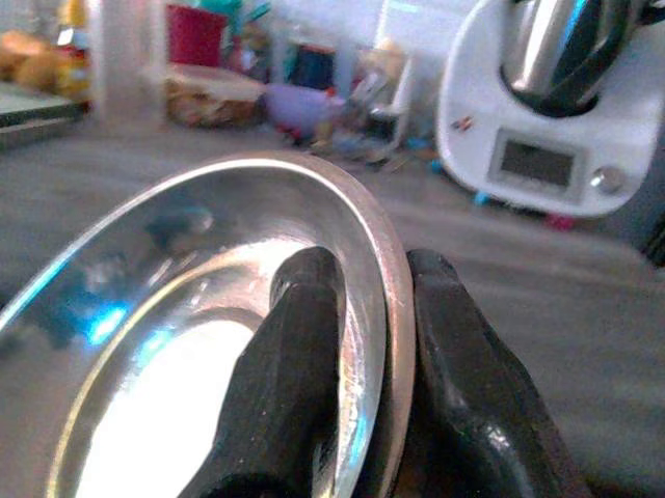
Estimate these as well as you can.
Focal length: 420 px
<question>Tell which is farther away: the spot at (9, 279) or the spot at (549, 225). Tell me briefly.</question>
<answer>My answer is the spot at (549, 225).</answer>
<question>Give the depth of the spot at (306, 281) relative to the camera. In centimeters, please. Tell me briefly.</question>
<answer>Around 7.9 cm.</answer>
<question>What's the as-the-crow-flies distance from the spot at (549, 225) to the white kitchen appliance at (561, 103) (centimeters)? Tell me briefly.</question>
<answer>Estimated: 16.9 cm.</answer>
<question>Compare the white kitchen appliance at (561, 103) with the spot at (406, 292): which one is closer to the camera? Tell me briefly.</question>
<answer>The spot at (406, 292) is nearer the lens.</answer>
